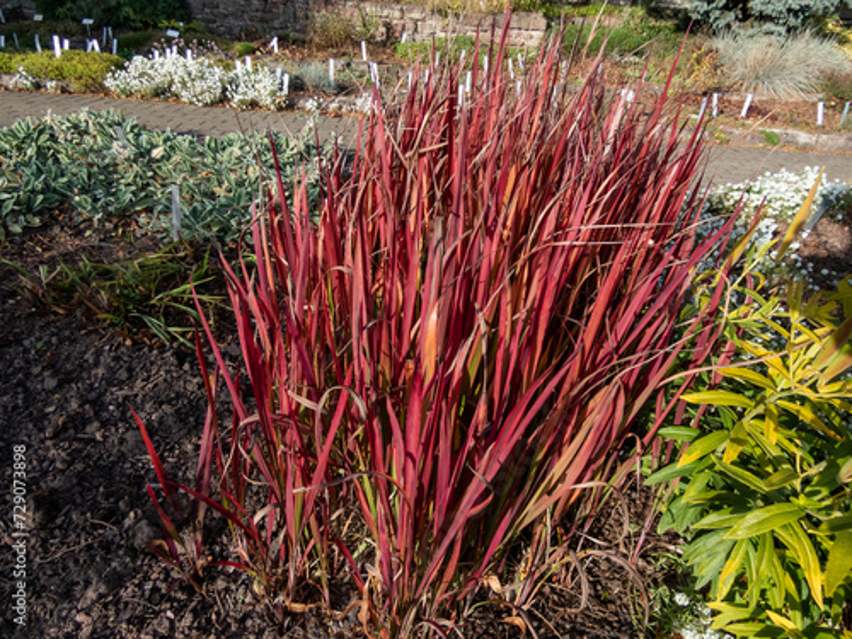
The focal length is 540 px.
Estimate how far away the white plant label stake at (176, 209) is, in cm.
263.3
